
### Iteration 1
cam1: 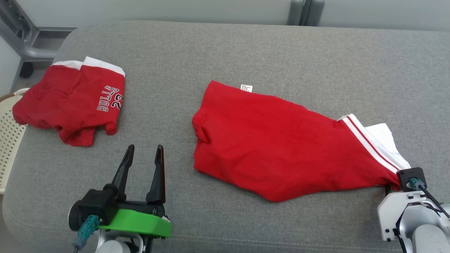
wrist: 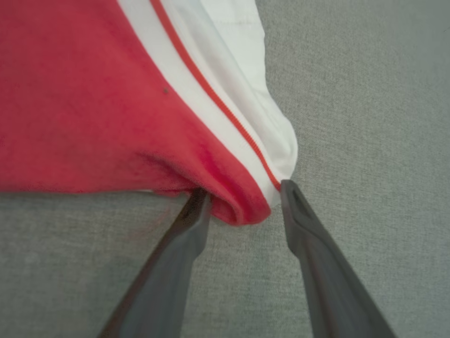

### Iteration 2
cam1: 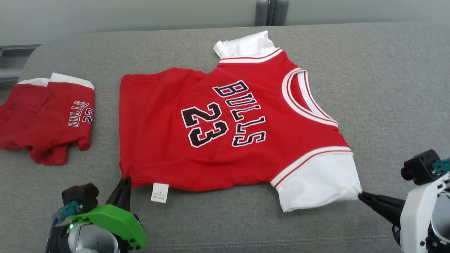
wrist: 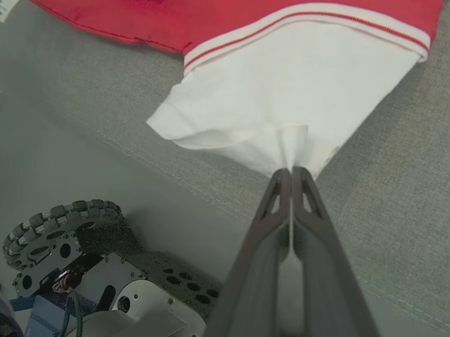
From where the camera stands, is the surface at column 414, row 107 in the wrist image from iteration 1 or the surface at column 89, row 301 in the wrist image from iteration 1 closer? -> The surface at column 89, row 301 in the wrist image from iteration 1
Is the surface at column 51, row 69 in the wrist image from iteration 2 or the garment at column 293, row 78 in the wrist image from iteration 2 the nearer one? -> The garment at column 293, row 78 in the wrist image from iteration 2
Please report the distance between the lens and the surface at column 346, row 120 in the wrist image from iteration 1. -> 156 millimetres
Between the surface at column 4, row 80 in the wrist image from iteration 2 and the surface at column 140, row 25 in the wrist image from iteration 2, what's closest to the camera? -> The surface at column 140, row 25 in the wrist image from iteration 2
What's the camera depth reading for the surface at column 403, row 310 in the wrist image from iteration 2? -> 170 millimetres
